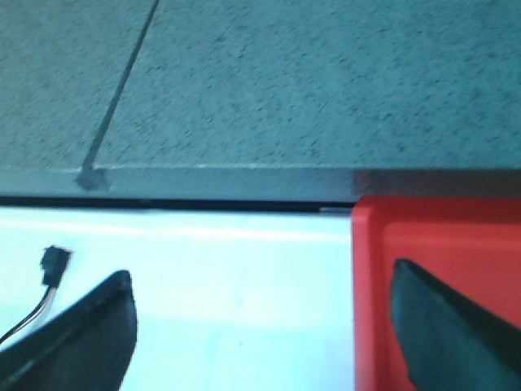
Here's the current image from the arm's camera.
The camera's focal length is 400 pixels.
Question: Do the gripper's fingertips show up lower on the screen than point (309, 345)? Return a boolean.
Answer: False.

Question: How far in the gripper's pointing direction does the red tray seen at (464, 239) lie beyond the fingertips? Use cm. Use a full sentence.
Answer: The forward distance from the fingertips along the approach axis to the red tray seen at (464, 239) is 18.7 cm.

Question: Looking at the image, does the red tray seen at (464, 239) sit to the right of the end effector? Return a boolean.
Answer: True

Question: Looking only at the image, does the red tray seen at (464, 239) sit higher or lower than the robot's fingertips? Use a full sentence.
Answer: The red tray seen at (464, 239) is higher in the image.

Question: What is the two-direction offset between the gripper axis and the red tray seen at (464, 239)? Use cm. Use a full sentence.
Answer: The sideways and vertical offset from the gripper's axis to the red tray seen at (464, 239) is 15.8 cm right and 8.0 cm down.

